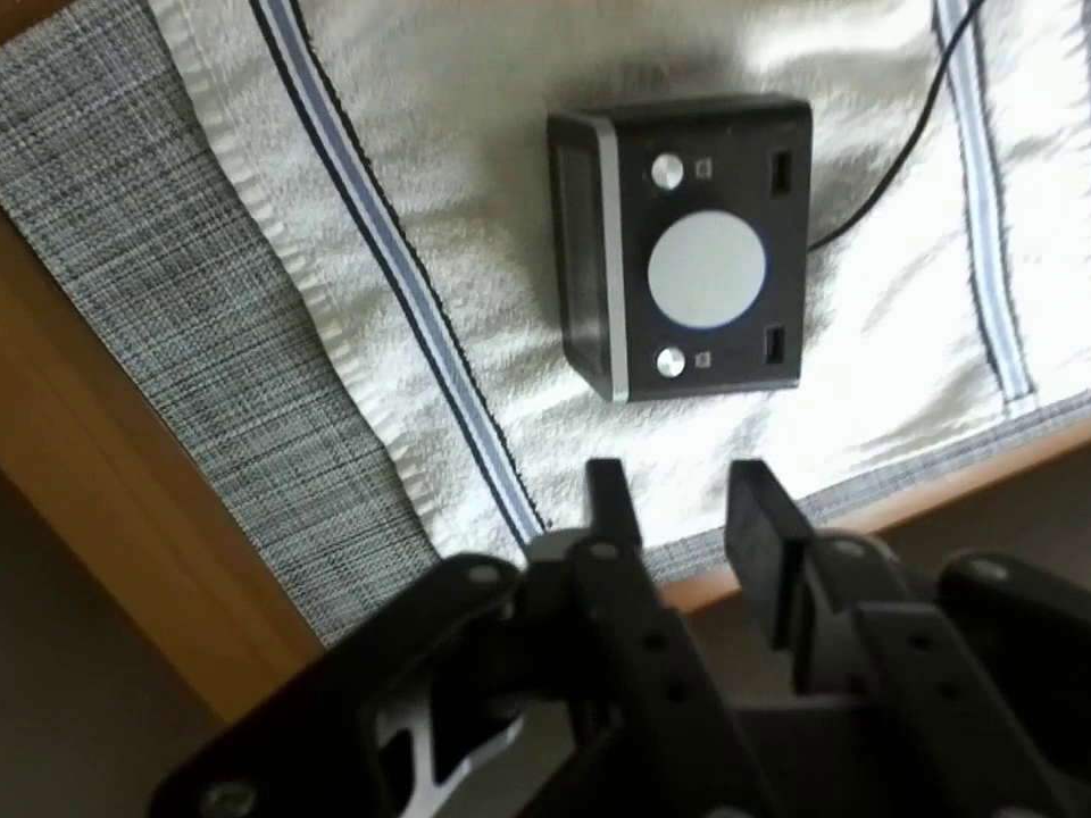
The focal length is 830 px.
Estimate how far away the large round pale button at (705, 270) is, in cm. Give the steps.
Physical size ≈ 4.0 cm
Opposite edges: (659, 309), (754, 231)
Size in the image = √((754 - 659)² + (309 - 231)²) = 123 px
Depth = focal length · physical size / size in the image = 830 · 4.0 / 123 = 27.0 cm
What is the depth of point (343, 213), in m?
0.34
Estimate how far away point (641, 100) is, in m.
0.32
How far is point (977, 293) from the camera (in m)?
0.35
